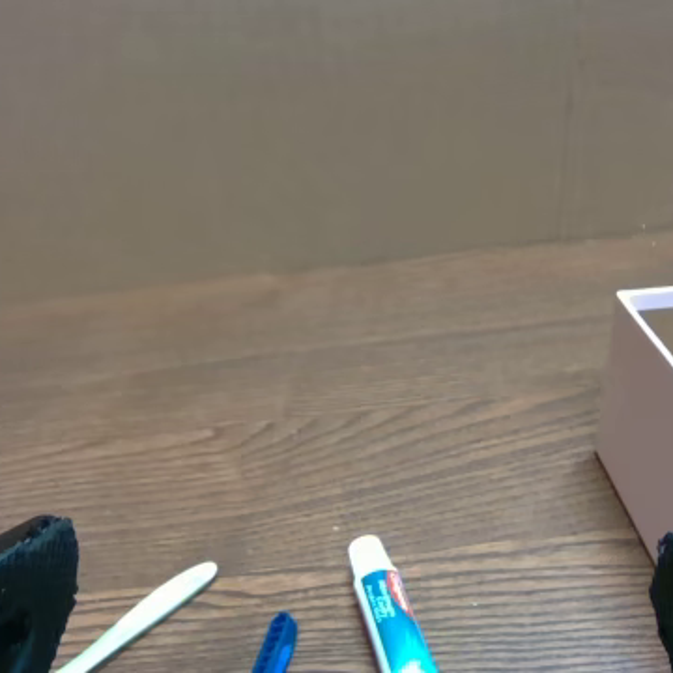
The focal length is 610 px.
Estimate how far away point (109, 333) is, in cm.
53.6
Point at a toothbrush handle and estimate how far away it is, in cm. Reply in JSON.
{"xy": [146, 614], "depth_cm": 27.9}
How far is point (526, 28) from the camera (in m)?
0.516
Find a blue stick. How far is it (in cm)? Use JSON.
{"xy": [277, 644], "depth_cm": 25.3}
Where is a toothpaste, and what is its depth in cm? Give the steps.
Location: (389, 608)
Edge pixels: (364, 618), (407, 601)
Size in the image = sqrt((407 - 364)**2 + (618 - 601)**2) = 46 px
Physical size ~ 1.9 cm
Depth = focal length * physical size / size in the image = 610 * 1.9 / 46 = 25.2 cm
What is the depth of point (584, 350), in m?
0.441
